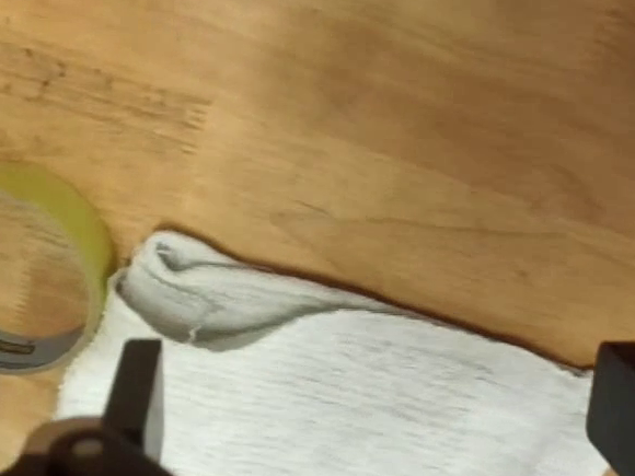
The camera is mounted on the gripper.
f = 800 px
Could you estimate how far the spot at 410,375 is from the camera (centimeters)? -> 30.4 centimeters.
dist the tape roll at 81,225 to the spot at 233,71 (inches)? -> 3.1 inches.
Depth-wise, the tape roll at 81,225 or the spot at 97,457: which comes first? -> The spot at 97,457.
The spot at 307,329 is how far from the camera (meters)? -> 0.297 meters.
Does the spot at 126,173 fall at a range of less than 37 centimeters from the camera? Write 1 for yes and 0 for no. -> 1
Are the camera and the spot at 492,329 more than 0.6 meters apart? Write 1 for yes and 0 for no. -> 0
